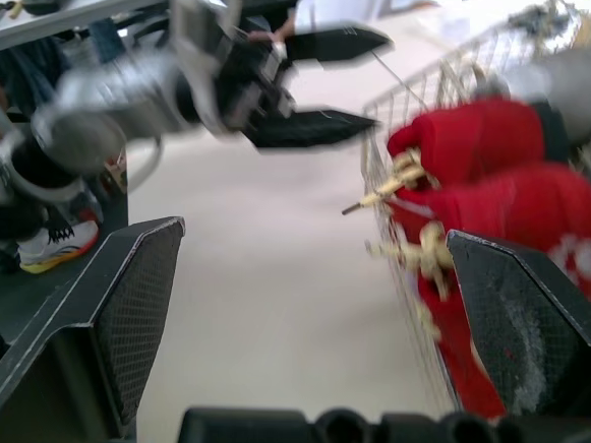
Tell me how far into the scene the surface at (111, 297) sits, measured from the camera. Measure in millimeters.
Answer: 63 mm
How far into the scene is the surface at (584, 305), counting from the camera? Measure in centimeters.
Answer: 6.3 cm
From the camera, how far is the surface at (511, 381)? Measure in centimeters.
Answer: 7.6 cm
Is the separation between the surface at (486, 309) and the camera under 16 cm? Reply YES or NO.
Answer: YES
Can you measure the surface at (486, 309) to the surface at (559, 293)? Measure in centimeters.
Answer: 2.0 cm
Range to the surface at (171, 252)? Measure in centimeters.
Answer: 9.4 cm
